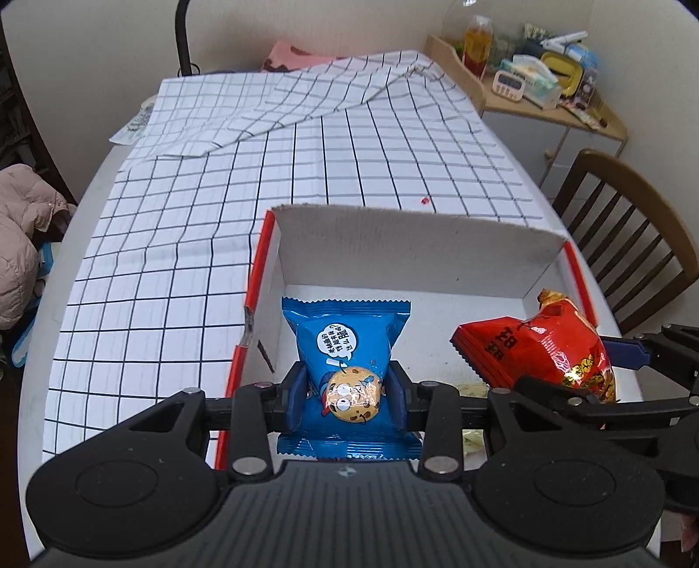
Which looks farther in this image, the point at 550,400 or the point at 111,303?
the point at 111,303

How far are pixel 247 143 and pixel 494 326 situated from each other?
48.3 centimetres

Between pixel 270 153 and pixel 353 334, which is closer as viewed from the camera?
pixel 353 334

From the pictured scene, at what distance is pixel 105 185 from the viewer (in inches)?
17.35

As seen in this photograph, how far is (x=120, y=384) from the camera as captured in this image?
272 mm

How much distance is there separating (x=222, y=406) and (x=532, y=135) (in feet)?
2.844

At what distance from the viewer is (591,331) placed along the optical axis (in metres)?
0.154

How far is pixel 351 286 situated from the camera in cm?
34.6

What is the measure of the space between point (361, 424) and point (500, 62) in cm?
94.5

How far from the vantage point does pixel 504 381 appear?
0.571ft

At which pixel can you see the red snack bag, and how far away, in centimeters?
[537,344], 15.6 centimeters

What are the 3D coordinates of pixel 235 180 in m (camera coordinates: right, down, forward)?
(-0.162, -0.161, 0.440)

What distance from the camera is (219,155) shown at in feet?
1.544

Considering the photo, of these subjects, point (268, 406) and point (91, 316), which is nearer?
point (268, 406)

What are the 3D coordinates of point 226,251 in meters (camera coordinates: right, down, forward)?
(-0.141, -0.047, 0.368)

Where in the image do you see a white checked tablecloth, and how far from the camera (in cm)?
[305, 166], 46.0 cm

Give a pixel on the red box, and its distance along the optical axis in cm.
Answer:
(393, 231), 27.7 cm

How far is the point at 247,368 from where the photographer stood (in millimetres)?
202

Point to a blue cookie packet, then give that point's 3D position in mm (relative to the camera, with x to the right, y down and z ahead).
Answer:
(344, 336), at (0, 21, 149)

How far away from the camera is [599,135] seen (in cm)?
65.0

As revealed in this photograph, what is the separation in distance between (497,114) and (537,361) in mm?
663
